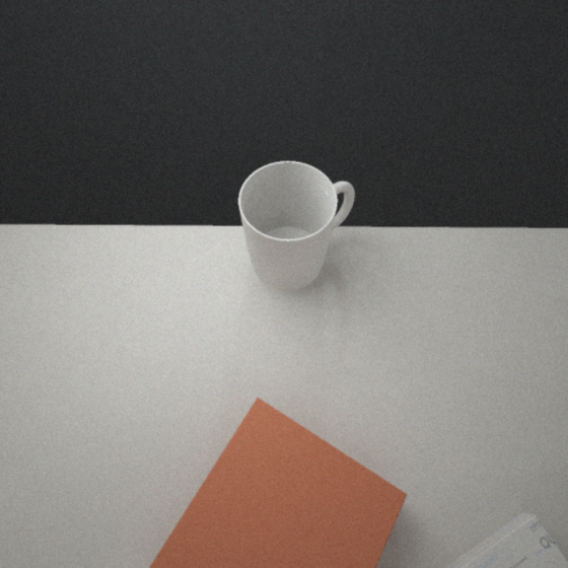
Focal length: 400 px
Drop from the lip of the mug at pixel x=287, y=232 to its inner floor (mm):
100mm
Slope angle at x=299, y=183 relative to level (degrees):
89 deg
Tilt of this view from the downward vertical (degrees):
26 deg
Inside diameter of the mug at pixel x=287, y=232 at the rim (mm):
84mm
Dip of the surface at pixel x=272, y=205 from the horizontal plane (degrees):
88 deg
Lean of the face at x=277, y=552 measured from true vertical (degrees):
90 deg
